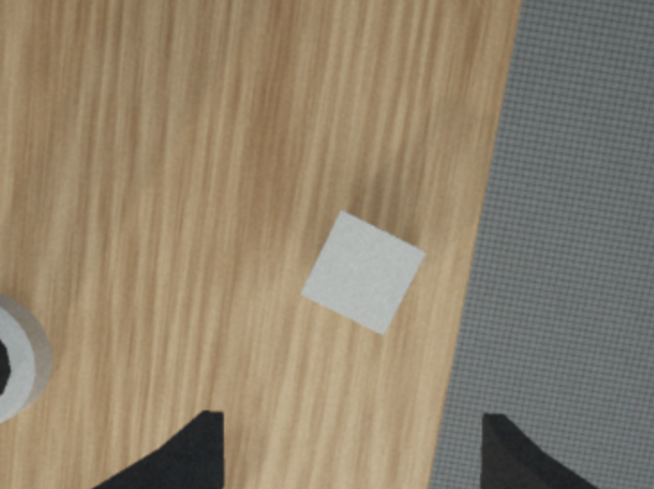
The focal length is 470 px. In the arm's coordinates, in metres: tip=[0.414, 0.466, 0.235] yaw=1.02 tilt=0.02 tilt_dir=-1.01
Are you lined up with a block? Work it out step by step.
Block: at (362, 273)
Where the gripper would land: (361, 308)
Error right in the picture ≈ 0.001 m
Error up in the picture ≈ 0.029 m
Picture right, in the arm's axes = (cos(yaw), sin(yaw)) = (cos(1.02), sin(1.02)) = (0.523, 0.852)
Picture up, in the arm's axes = (-sin(yaw), cos(yaw)) = (-0.852, 0.523)
Move = error right × picture right + error up × picture up = 0.001 × (0.523, 0.852) + 0.029 × (-0.852, 0.523) = (-0.024, 0.016) m
Target = tip + move = (0.414, 0.466) + (-0.024, 0.016) = (0.390, 0.482) m
Length of the move = √((-0.024)² + 0.016²) = 0.029 m
Lined up (within 0.02 m)? 0.029 ≥ 0.02, so no
